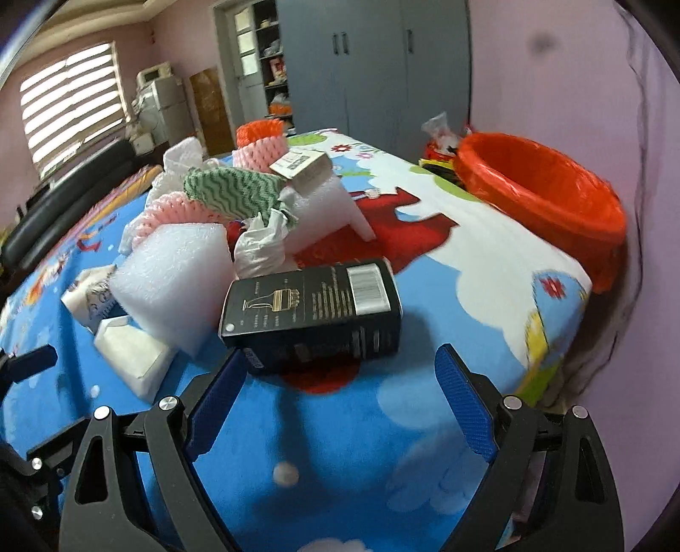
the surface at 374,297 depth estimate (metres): 0.12
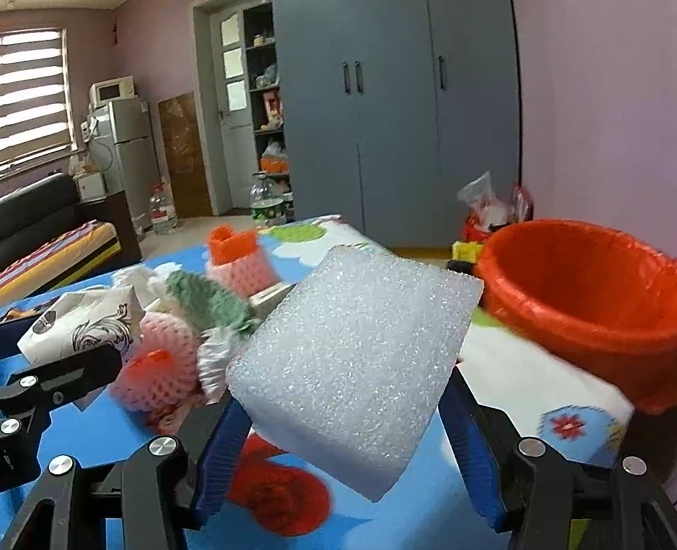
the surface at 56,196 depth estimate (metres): 2.12
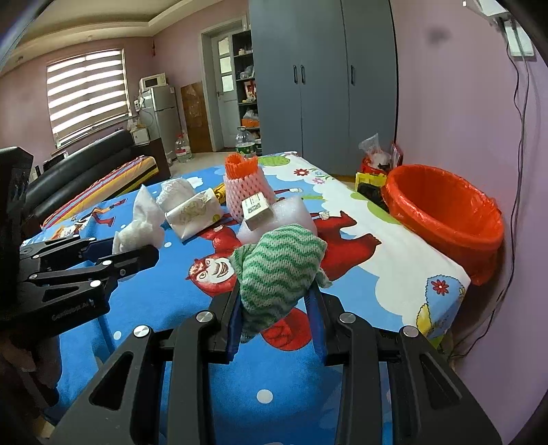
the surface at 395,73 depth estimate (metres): 1.11
